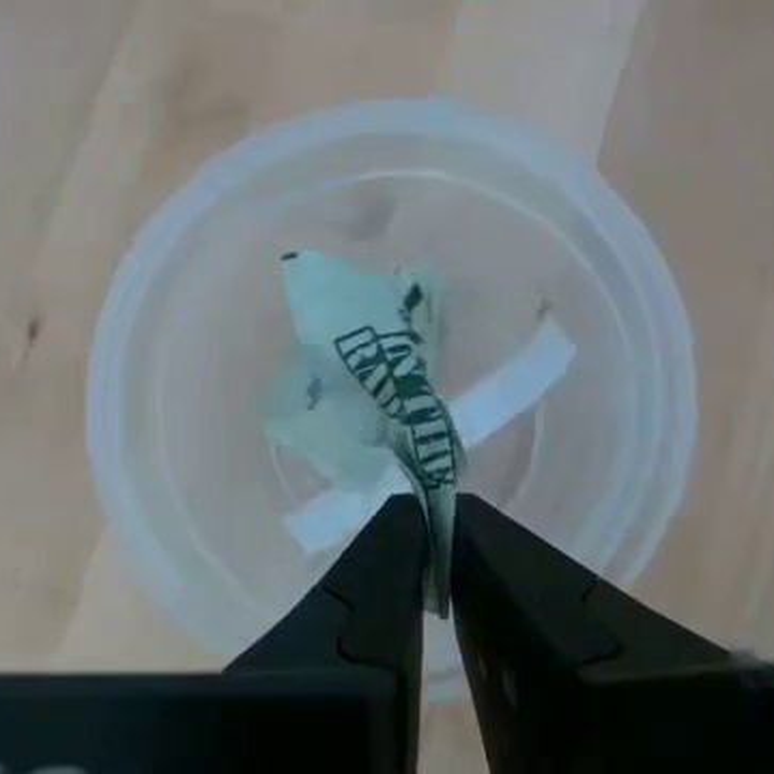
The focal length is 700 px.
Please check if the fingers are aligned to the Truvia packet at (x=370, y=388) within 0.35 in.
no

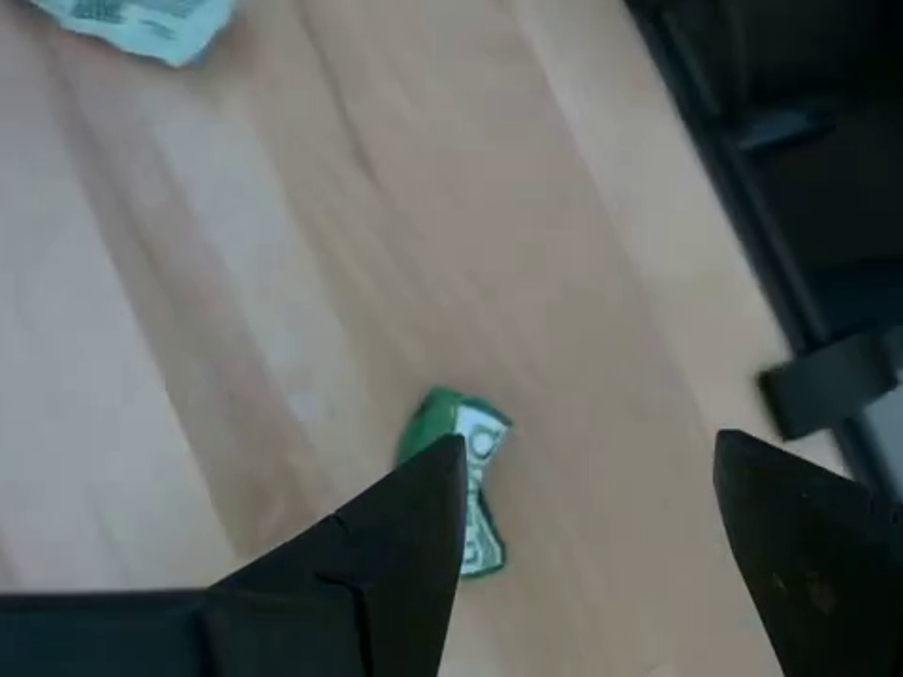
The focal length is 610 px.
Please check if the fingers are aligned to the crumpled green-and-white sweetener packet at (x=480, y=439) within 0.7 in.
no

